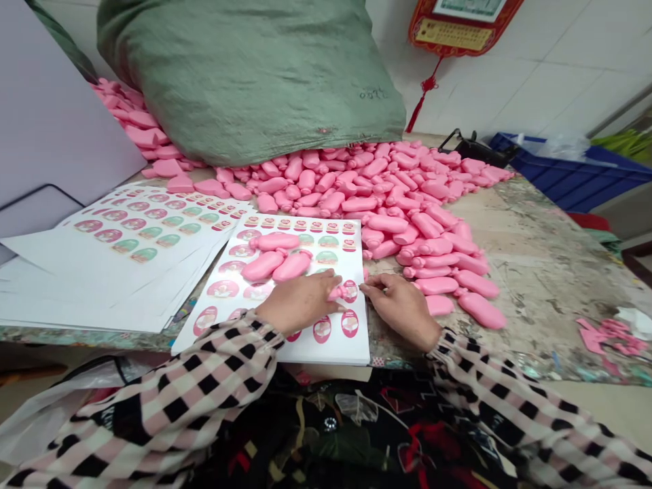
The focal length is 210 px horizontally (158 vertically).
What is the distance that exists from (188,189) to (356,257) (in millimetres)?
457

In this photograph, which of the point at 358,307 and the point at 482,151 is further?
the point at 482,151

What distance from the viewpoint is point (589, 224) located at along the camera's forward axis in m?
1.155

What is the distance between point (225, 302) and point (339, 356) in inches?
7.44

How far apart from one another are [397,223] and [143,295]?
0.452 meters

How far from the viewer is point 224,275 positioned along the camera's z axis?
1.126 ft

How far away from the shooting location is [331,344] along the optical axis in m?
0.289

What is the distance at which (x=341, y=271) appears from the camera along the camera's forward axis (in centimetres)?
37.3

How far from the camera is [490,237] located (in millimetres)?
507

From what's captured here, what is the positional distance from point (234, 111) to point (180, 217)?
0.336 meters

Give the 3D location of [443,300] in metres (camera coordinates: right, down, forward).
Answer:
(0.193, 0.123, 0.351)

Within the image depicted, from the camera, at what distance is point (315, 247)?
0.406m

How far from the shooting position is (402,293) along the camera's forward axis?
28.5 cm

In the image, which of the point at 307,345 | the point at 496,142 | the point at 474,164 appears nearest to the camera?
the point at 307,345

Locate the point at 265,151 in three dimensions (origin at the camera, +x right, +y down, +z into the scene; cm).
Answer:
(-14.1, -28.9, 49.6)

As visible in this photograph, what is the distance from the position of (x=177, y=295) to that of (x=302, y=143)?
484 mm

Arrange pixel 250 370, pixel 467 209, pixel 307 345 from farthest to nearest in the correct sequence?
pixel 467 209 → pixel 307 345 → pixel 250 370

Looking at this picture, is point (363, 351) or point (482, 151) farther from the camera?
point (482, 151)

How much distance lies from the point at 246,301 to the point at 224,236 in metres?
0.181

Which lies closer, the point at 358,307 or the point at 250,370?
the point at 250,370

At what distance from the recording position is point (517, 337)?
13.38 inches

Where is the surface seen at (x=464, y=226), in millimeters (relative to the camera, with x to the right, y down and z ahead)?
(307, -52, 469)

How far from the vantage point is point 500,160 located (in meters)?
0.745
